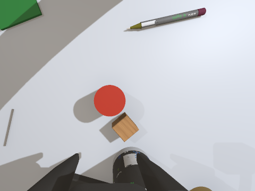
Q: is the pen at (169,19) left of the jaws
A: No.
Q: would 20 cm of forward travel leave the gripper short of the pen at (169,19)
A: No.
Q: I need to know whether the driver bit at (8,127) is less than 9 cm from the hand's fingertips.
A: No.
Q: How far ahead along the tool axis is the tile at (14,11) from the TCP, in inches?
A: 4.1
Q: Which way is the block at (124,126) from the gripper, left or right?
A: right
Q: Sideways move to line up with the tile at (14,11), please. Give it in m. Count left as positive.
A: 0.158
